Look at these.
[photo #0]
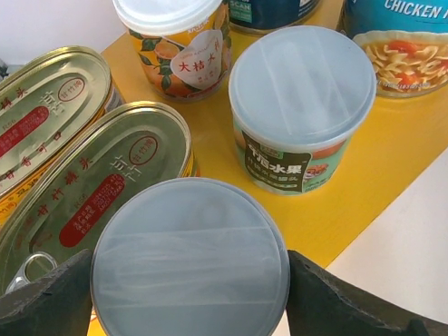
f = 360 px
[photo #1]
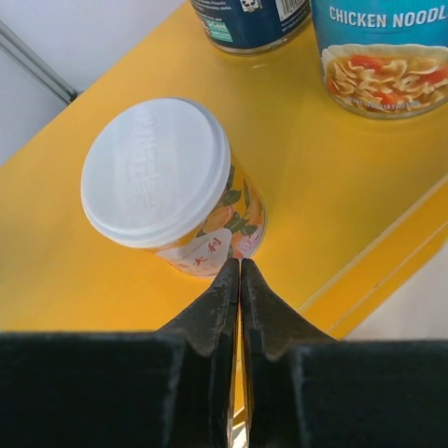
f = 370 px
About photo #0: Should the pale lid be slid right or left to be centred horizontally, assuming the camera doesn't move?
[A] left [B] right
A
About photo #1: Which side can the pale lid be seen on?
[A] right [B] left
B
